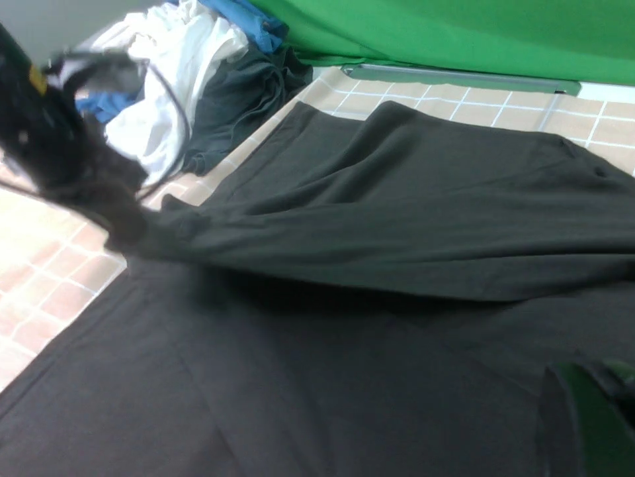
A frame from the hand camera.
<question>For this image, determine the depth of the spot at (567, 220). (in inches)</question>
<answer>Close to 19.3 inches.</answer>
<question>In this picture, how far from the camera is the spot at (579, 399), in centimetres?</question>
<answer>It's 9.8 centimetres away.</answer>
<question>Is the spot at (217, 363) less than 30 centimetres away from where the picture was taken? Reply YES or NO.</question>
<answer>NO.</answer>
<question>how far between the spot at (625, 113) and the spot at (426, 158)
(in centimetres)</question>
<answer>Looks like 19.5 centimetres.</answer>
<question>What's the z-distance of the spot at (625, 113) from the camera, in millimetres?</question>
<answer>Close to 565 millimetres.</answer>
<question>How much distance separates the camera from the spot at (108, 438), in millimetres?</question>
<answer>Its depth is about 462 millimetres.</answer>
